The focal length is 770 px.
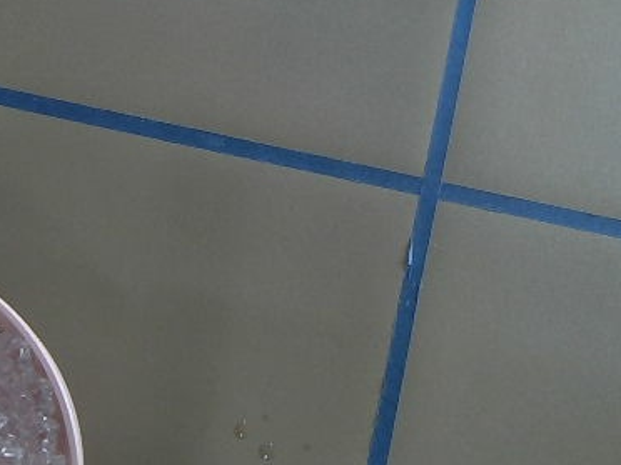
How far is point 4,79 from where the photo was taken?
16.56 inches

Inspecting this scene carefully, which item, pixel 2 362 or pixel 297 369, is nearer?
pixel 2 362

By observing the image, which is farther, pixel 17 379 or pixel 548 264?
pixel 548 264

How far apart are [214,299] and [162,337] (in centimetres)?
3.4

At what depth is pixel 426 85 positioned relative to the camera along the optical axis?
0.439m

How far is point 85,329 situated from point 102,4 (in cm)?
18.2

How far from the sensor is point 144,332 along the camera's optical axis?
0.409 m

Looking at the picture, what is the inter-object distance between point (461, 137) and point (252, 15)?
13.7cm

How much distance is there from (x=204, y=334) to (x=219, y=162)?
94mm

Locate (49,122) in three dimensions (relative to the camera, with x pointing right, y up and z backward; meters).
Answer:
(-0.143, 0.061, -0.419)

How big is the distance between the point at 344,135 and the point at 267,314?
0.108m

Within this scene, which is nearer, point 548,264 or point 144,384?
point 144,384

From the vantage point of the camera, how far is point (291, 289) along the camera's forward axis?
0.418 metres

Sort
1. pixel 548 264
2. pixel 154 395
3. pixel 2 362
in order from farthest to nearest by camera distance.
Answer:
pixel 548 264
pixel 154 395
pixel 2 362

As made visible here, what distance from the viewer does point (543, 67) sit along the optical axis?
0.446m

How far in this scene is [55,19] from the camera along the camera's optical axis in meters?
0.427

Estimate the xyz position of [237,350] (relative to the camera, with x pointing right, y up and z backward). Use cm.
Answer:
(-3.9, -6.4, -41.1)

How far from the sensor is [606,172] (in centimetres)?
44.1

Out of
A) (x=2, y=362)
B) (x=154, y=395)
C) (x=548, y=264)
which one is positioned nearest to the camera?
(x=2, y=362)

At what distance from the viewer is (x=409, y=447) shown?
1.351ft

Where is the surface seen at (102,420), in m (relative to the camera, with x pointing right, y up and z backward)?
(-0.109, -0.099, -0.401)

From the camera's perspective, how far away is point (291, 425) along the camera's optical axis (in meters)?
0.408

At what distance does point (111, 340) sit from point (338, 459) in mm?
136
